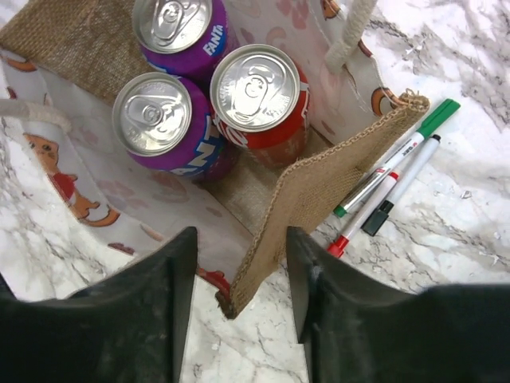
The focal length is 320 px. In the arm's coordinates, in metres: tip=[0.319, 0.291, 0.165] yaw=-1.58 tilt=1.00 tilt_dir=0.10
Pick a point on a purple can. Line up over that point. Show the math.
Purple can: pixel (163, 127)
Spot straight below the gripper: (272, 229)
Offset right in the image ≈ -0.056 m
Offset up in the image ≈ 0.063 m
Image right, in the arm's axes = (cos(yaw), sin(yaw)) = (cos(-1.58), sin(-1.58)) = (-0.009, -1.000)
Image up, in the arm's axes = (-sin(yaw), cos(yaw)) = (1.000, -0.009)
Move = offset right × image right + offset up × image up = -0.056 × (-0.009, -1.000) + 0.063 × (1.000, -0.009) = (0.064, 0.055) m
New position = tip + move = (0.319, 0.291) + (0.064, 0.055) = (0.383, 0.346) m
Length of the move = √(0.064² + 0.055²) = 0.084 m
Lined up before the move (within 0.02 m)? 0.084 ≥ 0.02, so no
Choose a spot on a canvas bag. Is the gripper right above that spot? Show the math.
Canvas bag: pixel (133, 207)
Spot straight below the gripper: (272, 229)
Offset right in the image ≈ -0.077 m
Offset up in the image ≈ 0.015 m
Image right, in the arm's axes = (cos(yaw), sin(yaw)) = (cos(-1.58), sin(-1.58)) = (-0.009, -1.000)
Image up, in the arm's axes = (-sin(yaw), cos(yaw)) = (1.000, -0.009)
Move = offset right × image right + offset up × image up = -0.077 × (-0.009, -1.000) + 0.015 × (1.000, -0.009) = (0.016, 0.077) m
New position = tip + move = (0.319, 0.291) + (0.016, 0.077) = (0.335, 0.368) m
Length of the move = √(0.016² + 0.077²) = 0.079 m
Lined up (within 0.02 m)? 0.079 ≥ 0.02, so no
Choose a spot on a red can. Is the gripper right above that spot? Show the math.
Red can: pixel (259, 88)
Spot straight below the gripper: (272, 229)
Offset right in the image ≈ 0.005 m (measured in the arm's xy plane; from this camera angle, the point appears left of the landing spot)
Offset up in the image ≈ 0.084 m
Image right, in the arm's axes = (cos(yaw), sin(yaw)) = (cos(-1.58), sin(-1.58)) = (-0.009, -1.000)
Image up, in the arm's axes = (-sin(yaw), cos(yaw)) = (1.000, -0.009)
Move = offset right × image right + offset up × image up = 0.005 × (-0.009, -1.000) + 0.084 × (1.000, -0.009) = (0.084, -0.006) m
New position = tip + move = (0.319, 0.291) + (0.084, -0.006) = (0.403, 0.285) m
Length of the move = √(0.084² + (-0.006)²) = 0.084 m
Lined up (within 0.02 m)? 0.084 ≥ 0.02, so no
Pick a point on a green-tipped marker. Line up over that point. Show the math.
Green-tipped marker: pixel (449, 107)
Spot straight below the gripper: (272, 229)
Offset right in the image ≈ 0.156 m
Offset up in the image ≈ 0.103 m
Image right, in the arm's axes = (cos(yaw), sin(yaw)) = (cos(-1.58), sin(-1.58)) = (-0.009, -1.000)
Image up, in the arm's axes = (-sin(yaw), cos(yaw)) = (1.000, -0.009)
Move = offset right × image right + offset up × image up = 0.156 × (-0.009, -1.000) + 0.103 × (1.000, -0.009) = (0.102, -0.157) m
New position = tip + move = (0.319, 0.291) + (0.102, -0.157) = (0.421, 0.134) m
Length of the move = √(0.102² + (-0.157)²) = 0.187 m
Lined up before the move (within 0.02 m)? 0.187 ≥ 0.02, so no
